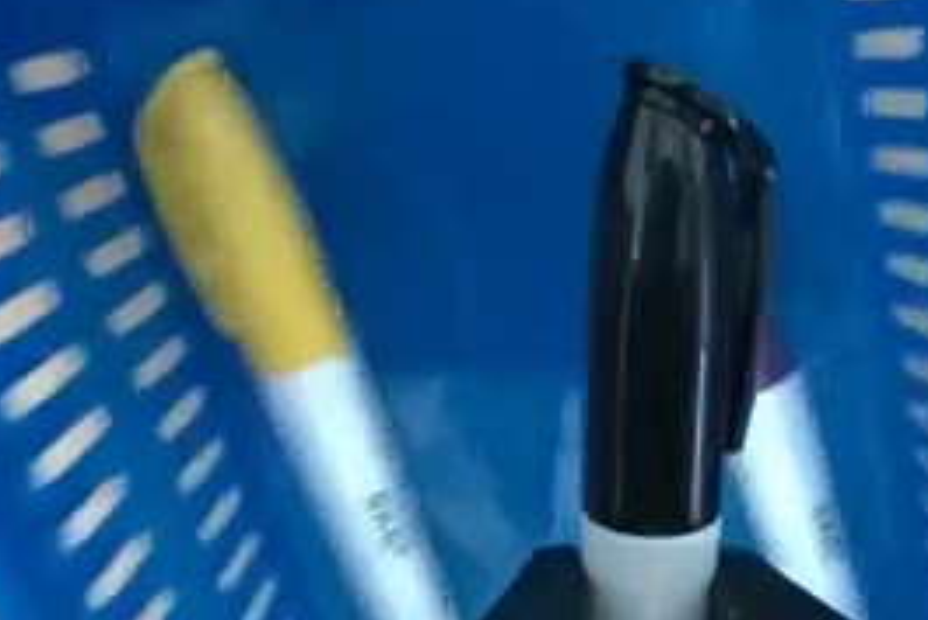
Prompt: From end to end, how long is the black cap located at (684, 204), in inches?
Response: 1.4 in

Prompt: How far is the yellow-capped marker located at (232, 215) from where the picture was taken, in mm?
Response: 137 mm

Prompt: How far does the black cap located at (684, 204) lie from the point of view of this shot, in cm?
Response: 8.9 cm

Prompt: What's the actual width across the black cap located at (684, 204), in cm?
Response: 1.4 cm

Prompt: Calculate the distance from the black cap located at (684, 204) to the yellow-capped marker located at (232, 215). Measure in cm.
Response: 6.8 cm

